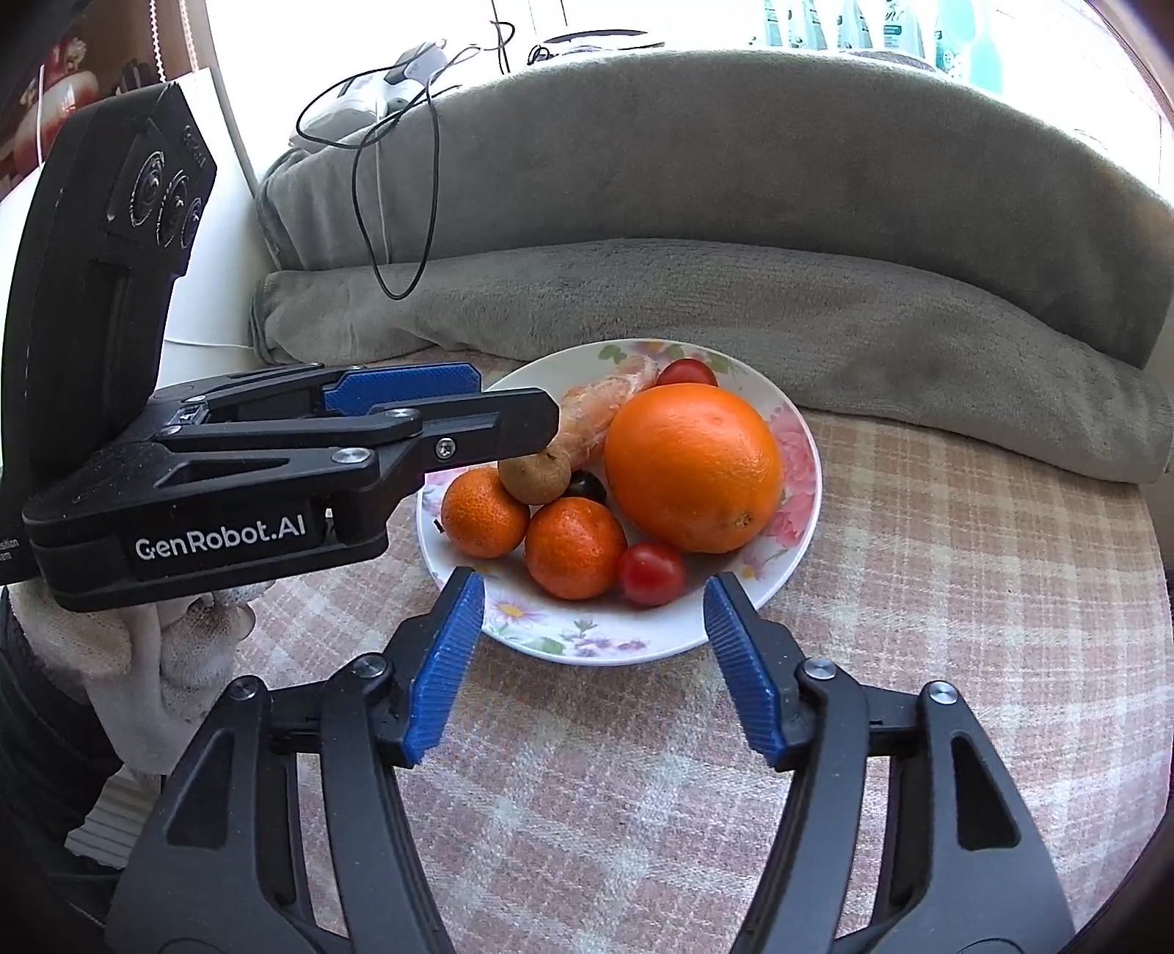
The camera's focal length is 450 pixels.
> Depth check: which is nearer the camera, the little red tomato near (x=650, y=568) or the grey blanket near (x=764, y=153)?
the little red tomato
